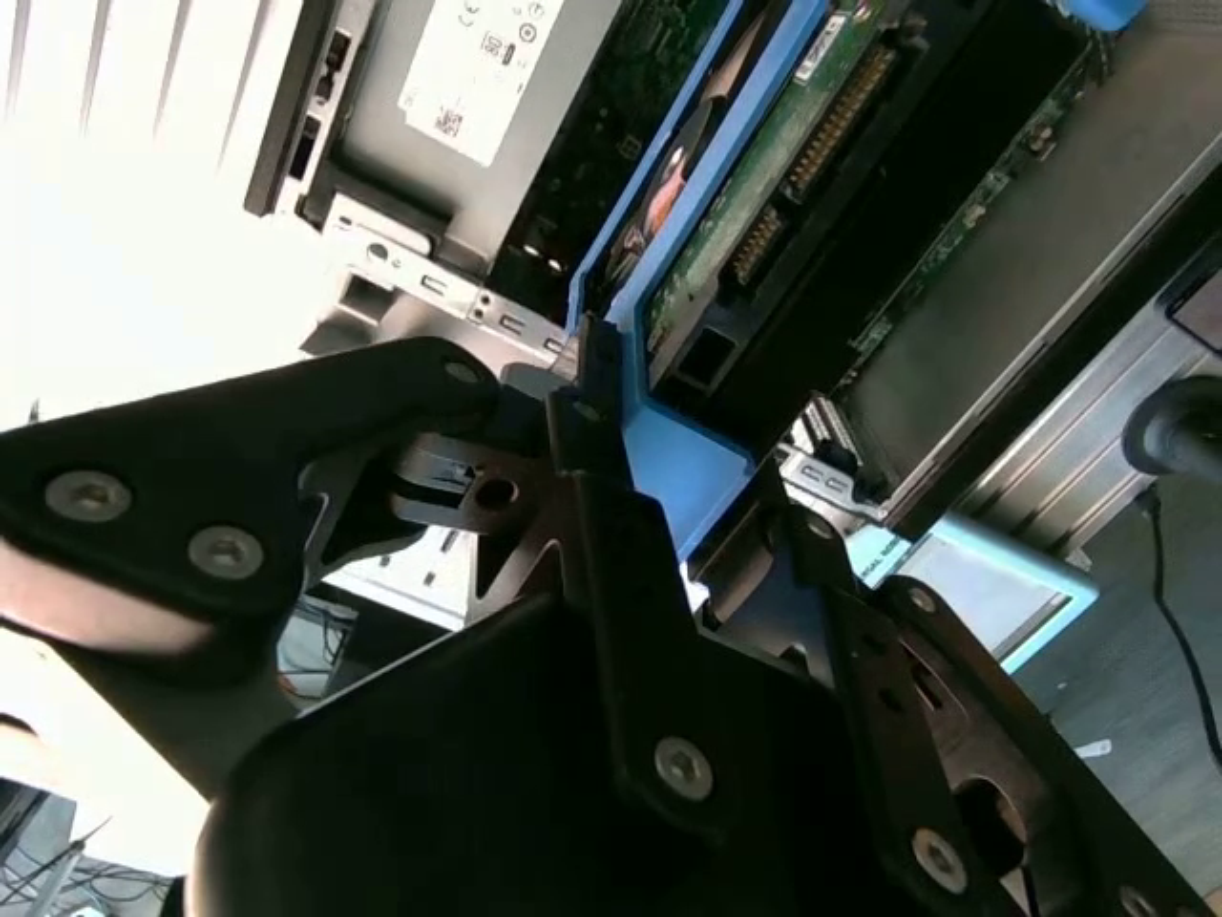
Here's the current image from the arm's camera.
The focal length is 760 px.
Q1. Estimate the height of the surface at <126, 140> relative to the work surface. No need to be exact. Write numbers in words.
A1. Zero centimetres.

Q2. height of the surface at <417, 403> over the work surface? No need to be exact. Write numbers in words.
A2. Forty centimetres.

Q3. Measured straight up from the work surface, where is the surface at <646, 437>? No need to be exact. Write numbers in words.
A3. Thirty-seven centimetres.

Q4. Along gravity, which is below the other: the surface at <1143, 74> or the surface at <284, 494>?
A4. The surface at <1143, 74>.

